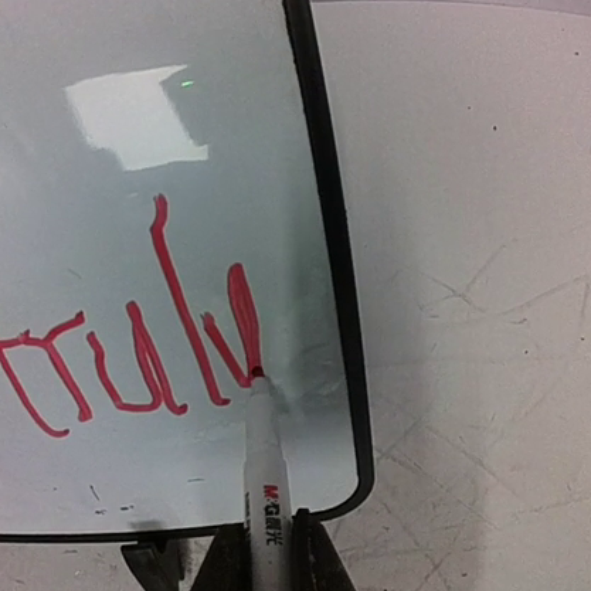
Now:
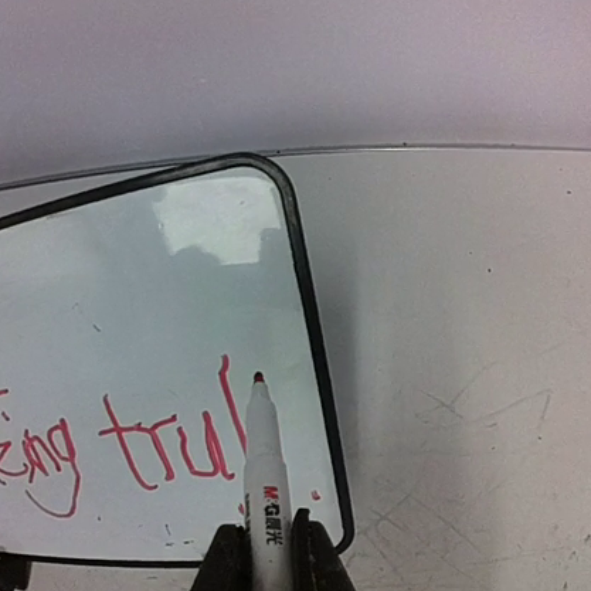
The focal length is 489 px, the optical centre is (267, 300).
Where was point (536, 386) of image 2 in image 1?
[570, 271]
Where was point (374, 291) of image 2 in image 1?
[355, 149]
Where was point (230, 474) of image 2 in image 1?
[180, 405]
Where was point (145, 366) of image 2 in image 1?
[20, 234]
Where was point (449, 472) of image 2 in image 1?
[476, 383]
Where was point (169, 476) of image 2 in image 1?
[84, 415]
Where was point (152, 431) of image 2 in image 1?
[47, 343]
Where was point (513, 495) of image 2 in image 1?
[558, 412]
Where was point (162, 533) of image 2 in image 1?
[87, 498]
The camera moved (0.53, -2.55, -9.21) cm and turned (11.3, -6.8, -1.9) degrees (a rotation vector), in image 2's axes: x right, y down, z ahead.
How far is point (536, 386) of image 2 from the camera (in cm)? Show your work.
In image 1: (570, 271)
Lens distortion: too large to triangulate
Depth by eye ≈ 30.2 cm
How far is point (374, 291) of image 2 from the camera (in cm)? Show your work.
In image 1: (355, 149)
Lens distortion: too large to triangulate
Depth by eye ≈ 38.7 cm
